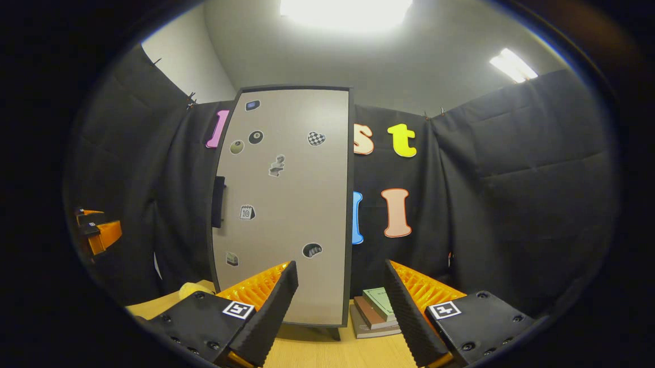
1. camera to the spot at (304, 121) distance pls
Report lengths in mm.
It's 471 millimeters away.
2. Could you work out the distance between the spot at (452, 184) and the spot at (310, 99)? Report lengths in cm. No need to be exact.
About 86 centimeters apart.
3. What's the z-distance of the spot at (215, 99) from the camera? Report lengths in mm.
Around 1832 millimeters.
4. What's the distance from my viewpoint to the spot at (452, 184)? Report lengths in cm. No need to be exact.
Looks like 82 centimeters.
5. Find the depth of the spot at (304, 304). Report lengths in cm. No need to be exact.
Maybe 38 centimeters.
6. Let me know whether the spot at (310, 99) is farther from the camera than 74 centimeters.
No.
